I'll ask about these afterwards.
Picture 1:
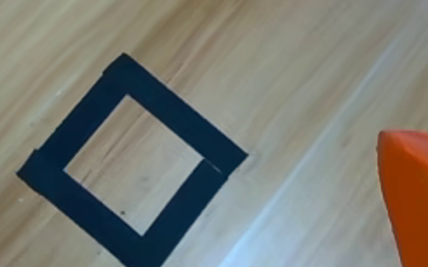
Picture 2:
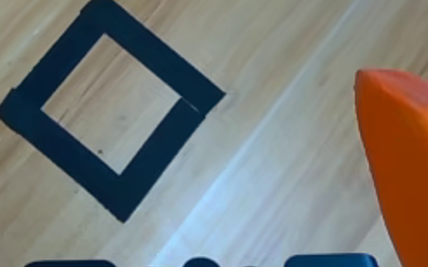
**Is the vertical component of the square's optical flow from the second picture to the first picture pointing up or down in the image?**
down

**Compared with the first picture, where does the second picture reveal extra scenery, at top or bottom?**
bottom

